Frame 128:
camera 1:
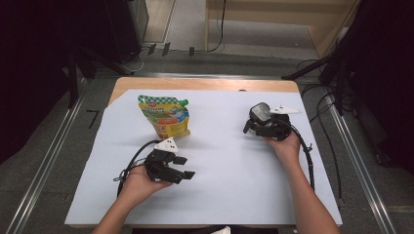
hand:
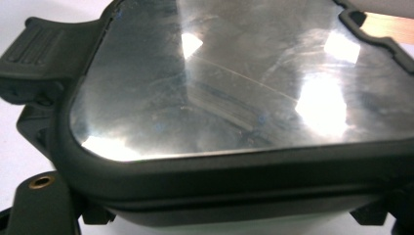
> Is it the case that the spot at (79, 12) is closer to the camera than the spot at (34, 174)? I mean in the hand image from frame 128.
no
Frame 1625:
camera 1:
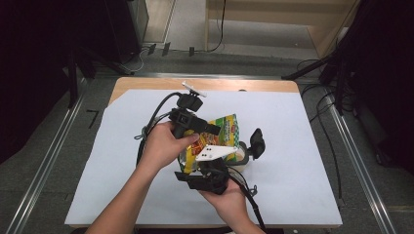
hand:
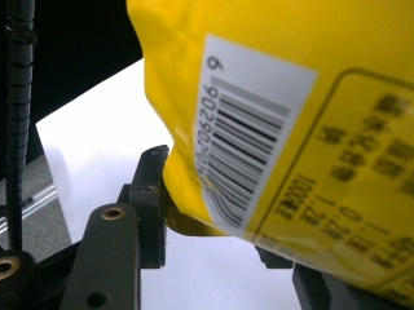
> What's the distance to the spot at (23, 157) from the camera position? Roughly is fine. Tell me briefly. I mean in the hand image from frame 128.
About 0.15 m.
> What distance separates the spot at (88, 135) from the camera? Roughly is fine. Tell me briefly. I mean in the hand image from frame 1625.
Estimated at 0.32 m.
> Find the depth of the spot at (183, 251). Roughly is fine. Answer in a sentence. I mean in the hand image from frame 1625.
Its depth is about 0.21 m.
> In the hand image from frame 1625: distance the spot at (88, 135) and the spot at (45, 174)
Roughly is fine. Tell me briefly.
Close to 1.06 m.
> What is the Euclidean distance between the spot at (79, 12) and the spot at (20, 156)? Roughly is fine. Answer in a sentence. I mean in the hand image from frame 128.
It's about 0.22 m.
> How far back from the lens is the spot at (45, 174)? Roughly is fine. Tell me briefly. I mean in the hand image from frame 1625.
1.20 m from the camera.
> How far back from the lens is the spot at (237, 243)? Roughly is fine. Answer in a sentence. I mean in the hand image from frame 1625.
It's about 0.21 m away.
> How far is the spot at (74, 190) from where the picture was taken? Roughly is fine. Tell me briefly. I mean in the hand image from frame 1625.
0.28 m, roughly.
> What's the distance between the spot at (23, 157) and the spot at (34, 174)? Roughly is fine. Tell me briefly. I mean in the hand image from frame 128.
Around 0.02 m, point to point.
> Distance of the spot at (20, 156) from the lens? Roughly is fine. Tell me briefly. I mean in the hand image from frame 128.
Somewhere near 0.15 m.
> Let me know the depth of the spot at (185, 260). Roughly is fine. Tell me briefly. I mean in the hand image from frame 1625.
About 0.21 m.
